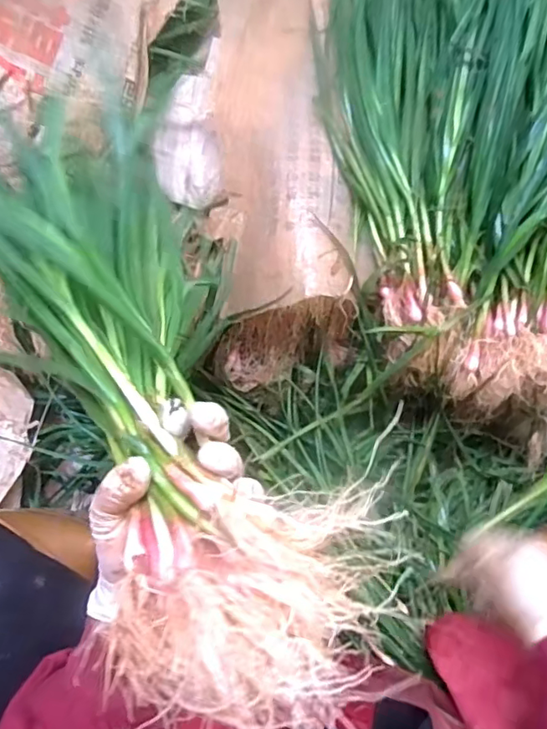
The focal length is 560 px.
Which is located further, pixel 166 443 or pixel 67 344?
pixel 67 344

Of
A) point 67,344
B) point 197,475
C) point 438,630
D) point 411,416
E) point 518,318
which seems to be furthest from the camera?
point 411,416

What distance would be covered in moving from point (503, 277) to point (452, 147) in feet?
0.49

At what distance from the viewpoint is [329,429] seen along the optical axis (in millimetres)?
706

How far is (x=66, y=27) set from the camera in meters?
0.68

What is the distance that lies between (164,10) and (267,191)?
11.24 inches

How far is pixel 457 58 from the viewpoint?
0.63m

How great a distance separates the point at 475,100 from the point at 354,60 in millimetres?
145

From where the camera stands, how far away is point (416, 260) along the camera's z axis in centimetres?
61.3

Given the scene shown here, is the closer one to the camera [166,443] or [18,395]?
[166,443]

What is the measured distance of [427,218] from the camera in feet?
2.05

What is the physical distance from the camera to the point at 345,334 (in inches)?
27.49

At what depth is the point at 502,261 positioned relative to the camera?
1.974 feet

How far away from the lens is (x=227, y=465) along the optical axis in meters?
0.29

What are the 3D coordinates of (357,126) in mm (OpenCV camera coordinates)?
(92, -257, 638)

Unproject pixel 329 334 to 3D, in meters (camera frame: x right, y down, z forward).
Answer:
(0.070, -0.034, 0.699)

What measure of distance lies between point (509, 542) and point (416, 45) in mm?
542

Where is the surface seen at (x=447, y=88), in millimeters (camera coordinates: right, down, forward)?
(186, -293, 628)

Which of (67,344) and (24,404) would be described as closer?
(67,344)

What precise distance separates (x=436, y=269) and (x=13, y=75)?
19.70 inches

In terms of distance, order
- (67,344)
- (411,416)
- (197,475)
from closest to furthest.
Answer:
(197,475) < (67,344) < (411,416)

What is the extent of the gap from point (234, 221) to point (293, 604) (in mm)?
506

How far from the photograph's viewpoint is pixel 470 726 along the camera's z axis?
43.4 centimetres
